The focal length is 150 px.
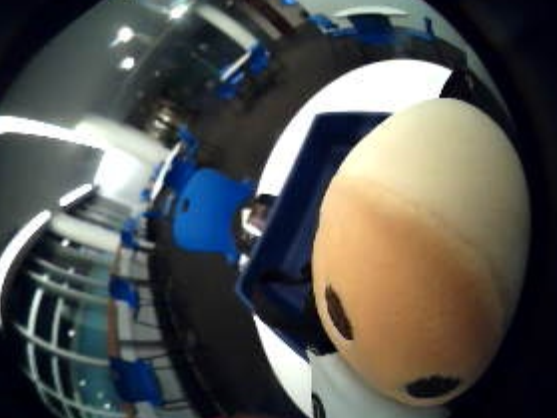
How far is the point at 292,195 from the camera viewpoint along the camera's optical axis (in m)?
0.306

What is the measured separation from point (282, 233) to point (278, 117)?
196.6cm

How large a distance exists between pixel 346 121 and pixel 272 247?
28.5cm

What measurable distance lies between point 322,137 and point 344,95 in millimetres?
230

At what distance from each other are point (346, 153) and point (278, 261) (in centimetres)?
27.5

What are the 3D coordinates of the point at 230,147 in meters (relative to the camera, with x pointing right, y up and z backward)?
(-0.698, 0.964, -2.189)

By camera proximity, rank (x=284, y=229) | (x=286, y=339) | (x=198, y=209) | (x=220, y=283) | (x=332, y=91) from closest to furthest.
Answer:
1. (x=286, y=339)
2. (x=284, y=229)
3. (x=332, y=91)
4. (x=198, y=209)
5. (x=220, y=283)

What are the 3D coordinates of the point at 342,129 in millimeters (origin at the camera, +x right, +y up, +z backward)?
(141, 161, -299)

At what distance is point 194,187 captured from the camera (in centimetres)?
72.4

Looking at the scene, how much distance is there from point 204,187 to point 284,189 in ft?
1.901

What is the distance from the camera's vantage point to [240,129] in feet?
7.319

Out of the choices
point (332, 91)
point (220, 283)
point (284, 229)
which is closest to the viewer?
point (284, 229)

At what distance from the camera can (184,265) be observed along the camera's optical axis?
1913mm

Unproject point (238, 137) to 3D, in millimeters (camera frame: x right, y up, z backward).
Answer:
(-562, 1108, -2165)

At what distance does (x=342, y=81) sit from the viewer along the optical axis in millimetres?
427

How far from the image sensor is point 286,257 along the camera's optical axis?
33.6cm

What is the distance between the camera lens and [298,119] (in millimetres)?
464

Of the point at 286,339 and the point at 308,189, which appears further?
the point at 308,189

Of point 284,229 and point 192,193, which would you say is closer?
point 284,229

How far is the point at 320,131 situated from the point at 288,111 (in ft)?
5.962

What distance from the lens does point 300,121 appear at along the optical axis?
45.5 centimetres

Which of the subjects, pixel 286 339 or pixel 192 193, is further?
pixel 192 193

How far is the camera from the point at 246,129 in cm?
213.3
